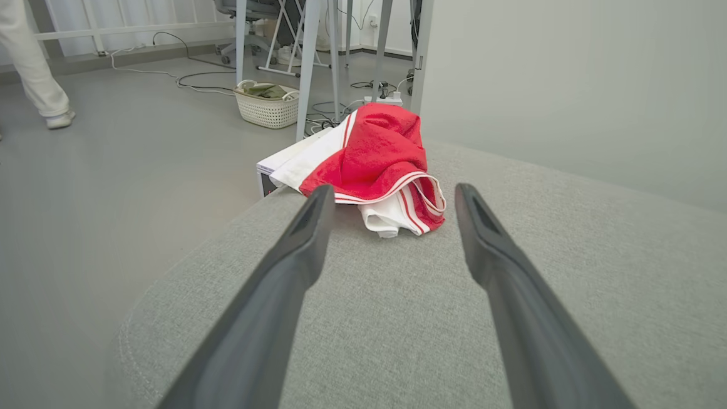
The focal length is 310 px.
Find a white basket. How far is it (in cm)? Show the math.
Pixel: (268, 106)
Edges: (261, 126), (268, 82)
Span in the image = √((268 - 261)² + (126 - 82)²) = 45 px
Actual span ≈ 21.7 cm
Depth = focal length · actual span / span in the image = 310 · 21.7 / 45 = 149.5 cm
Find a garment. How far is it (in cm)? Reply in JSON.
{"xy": [377, 164], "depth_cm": 34.5}
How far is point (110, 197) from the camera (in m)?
0.963
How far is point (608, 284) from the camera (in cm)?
27.1
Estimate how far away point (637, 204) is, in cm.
38.9
